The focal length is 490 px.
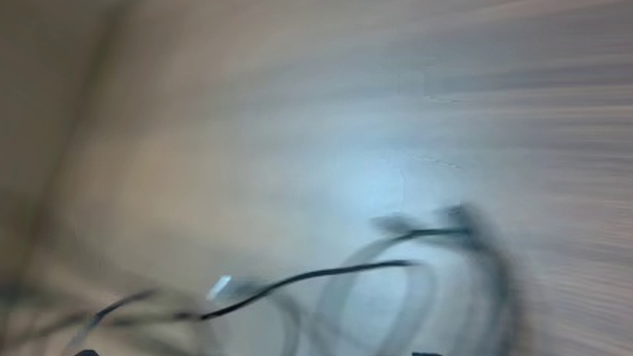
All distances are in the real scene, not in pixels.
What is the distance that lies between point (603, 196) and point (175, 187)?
1.423ft

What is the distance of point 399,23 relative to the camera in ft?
1.366

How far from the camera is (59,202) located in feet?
2.628

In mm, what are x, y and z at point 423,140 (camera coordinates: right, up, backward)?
(76, 27, -367)

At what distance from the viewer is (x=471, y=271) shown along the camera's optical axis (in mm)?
315

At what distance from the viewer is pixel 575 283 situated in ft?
0.908

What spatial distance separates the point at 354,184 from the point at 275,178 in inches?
3.63

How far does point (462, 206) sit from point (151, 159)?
0.432 m

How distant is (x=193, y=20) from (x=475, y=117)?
459 mm

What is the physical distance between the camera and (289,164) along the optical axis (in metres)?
0.451

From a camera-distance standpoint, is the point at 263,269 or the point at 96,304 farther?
the point at 96,304

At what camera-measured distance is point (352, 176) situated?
1.308 feet

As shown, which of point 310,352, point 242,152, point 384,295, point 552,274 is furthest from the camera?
point 242,152

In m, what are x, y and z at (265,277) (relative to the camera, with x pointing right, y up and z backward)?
(-0.046, -0.088, -0.428)

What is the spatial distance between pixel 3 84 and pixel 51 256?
31.6 cm

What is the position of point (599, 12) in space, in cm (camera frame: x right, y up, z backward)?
(16.8, 9.9, -31.5)

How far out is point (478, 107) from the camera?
34.6cm

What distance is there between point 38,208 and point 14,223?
1.92 inches

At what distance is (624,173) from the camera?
27.9cm

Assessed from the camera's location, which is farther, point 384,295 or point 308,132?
point 308,132

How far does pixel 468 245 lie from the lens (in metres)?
0.321

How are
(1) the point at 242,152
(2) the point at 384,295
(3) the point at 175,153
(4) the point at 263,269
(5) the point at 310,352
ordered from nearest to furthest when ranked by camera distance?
(2) the point at 384,295 → (5) the point at 310,352 → (4) the point at 263,269 → (1) the point at 242,152 → (3) the point at 175,153

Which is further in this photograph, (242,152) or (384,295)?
(242,152)
